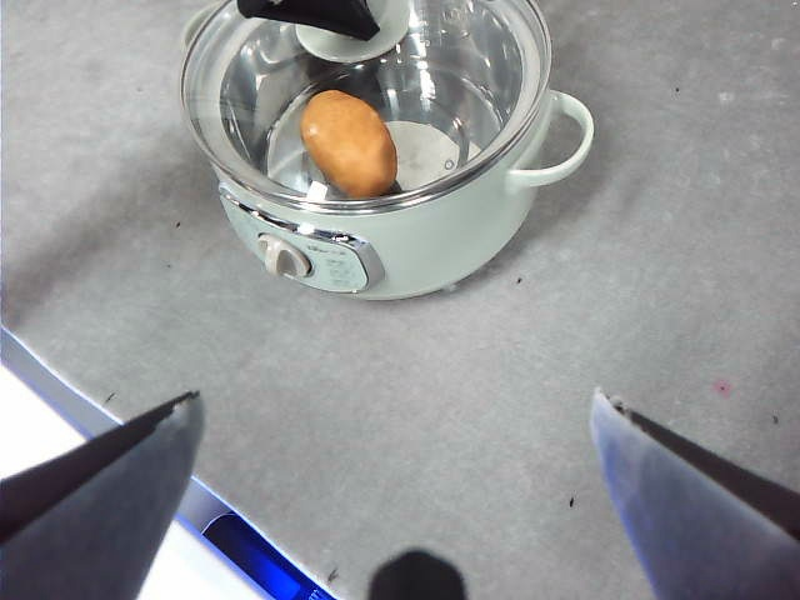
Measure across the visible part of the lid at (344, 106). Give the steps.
Physical size ≈ 22.7 cm
Opposite edges: (184, 106), (538, 106)
Size in pixels = 538 - 184 = 354 px
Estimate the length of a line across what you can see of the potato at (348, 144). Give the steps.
Physical size ≈ 5.3 cm
Opposite edges: (318, 165), (381, 122)
Size in pixels = √((381 - 318)² + (165 - 122)²) = 76 px
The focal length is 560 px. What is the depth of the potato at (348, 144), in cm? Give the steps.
Depth = focal length × physical size / size in pixels = 560 × 5.3 / 76 = 39.1 cm
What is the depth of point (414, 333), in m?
0.434
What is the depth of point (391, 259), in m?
0.369
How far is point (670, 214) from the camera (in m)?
0.454
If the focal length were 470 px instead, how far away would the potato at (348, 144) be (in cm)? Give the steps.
Depth = focal length × physical size / size in pixels = 470 × 5.3 / 76 = 32.8 cm
